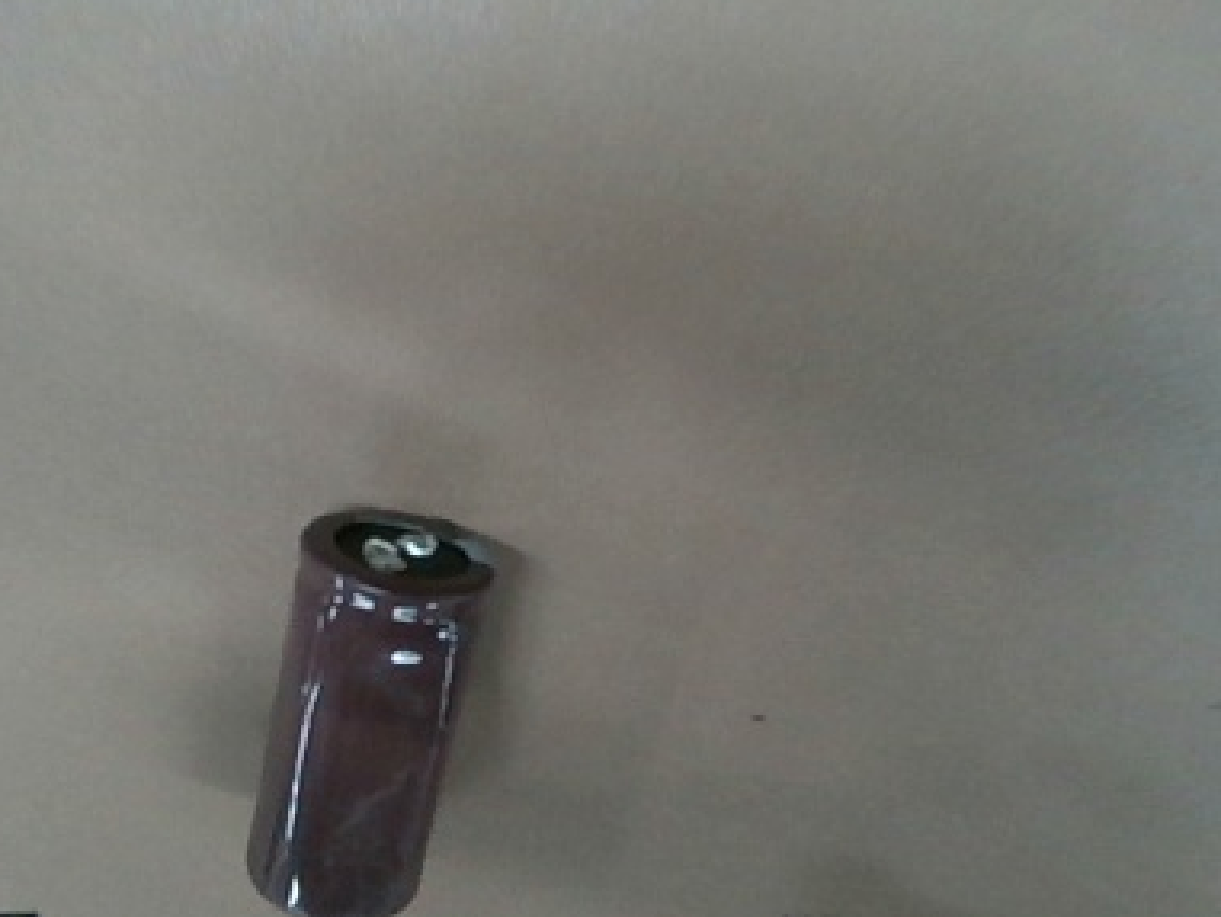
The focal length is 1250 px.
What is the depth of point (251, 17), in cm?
18.2
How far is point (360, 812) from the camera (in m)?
0.197
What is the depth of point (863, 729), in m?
0.211
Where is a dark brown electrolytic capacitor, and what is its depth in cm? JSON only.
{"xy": [389, 597], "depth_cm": 18.4}
